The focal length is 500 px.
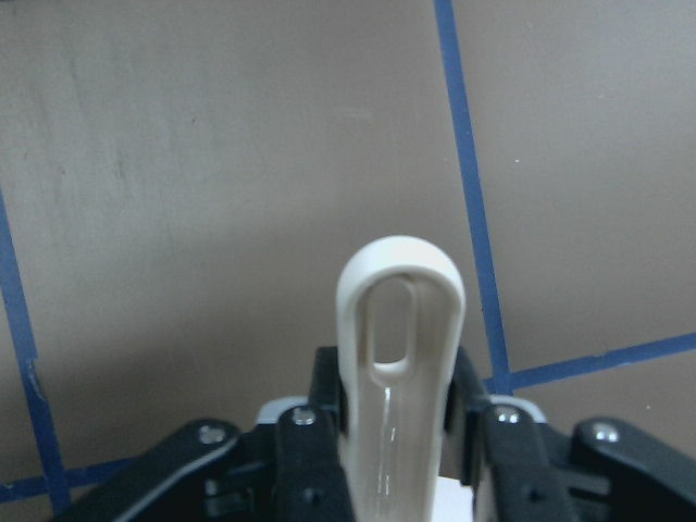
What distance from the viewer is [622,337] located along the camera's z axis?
0.28m

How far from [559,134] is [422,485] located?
20.1cm

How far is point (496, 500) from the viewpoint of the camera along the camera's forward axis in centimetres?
8.2

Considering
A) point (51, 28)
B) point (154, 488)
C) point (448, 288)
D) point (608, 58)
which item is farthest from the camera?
point (608, 58)

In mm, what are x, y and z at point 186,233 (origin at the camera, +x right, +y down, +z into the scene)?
(-84, -13, 253)

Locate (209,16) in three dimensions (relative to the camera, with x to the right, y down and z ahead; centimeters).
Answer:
(-7.2, -12.3, 25.3)

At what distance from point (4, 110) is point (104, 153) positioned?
0.168 ft

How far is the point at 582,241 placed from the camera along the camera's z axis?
0.902 ft

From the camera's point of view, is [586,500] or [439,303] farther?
[439,303]

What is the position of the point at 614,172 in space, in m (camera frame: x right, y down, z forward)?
(0.145, -0.048, 0.277)

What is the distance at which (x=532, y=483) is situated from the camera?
0.08 meters

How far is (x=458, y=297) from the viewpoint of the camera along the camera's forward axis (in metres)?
0.13

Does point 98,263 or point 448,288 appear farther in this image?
point 98,263

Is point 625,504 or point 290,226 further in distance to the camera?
point 290,226

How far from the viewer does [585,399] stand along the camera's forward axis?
0.899ft

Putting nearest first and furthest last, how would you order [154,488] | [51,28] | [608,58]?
[154,488] < [51,28] < [608,58]

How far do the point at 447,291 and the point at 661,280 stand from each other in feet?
0.69

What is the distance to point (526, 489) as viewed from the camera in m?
0.08

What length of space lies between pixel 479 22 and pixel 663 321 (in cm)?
19.3

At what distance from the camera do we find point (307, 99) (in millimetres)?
259

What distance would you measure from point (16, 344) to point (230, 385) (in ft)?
0.34

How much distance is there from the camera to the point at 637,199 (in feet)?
0.91

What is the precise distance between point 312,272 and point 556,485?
7.38 inches
